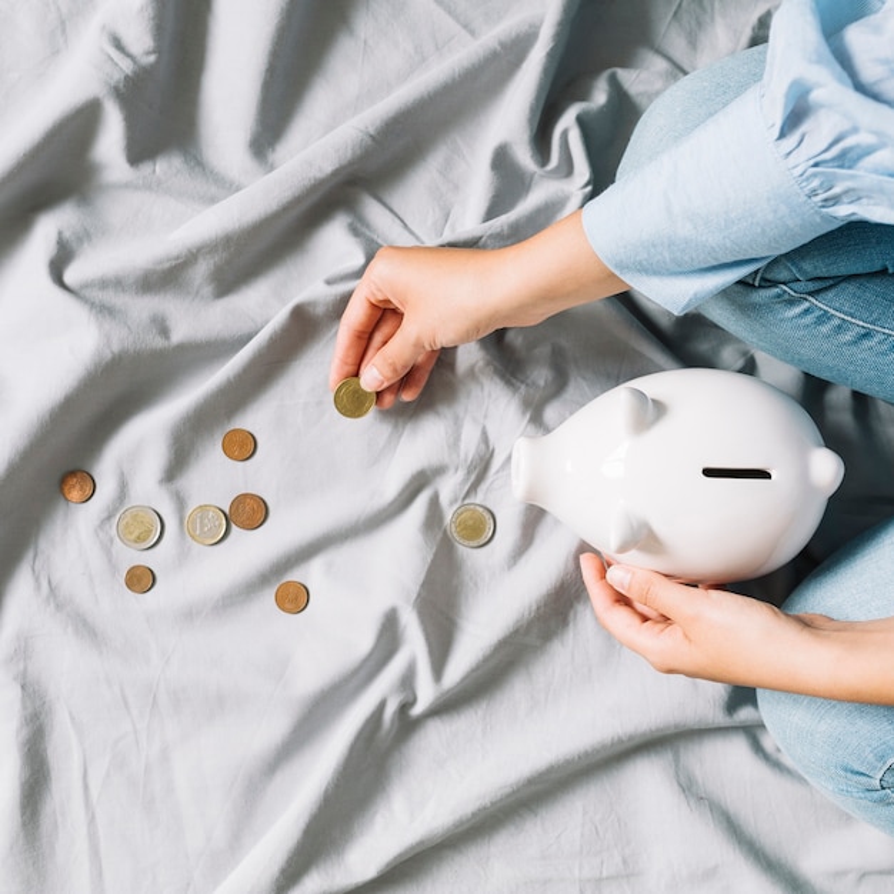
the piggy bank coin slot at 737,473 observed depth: 76 cm.
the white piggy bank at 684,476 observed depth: 75 cm.
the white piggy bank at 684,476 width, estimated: 11 cm.
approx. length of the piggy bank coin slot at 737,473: 4 cm.
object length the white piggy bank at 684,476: 17 cm.
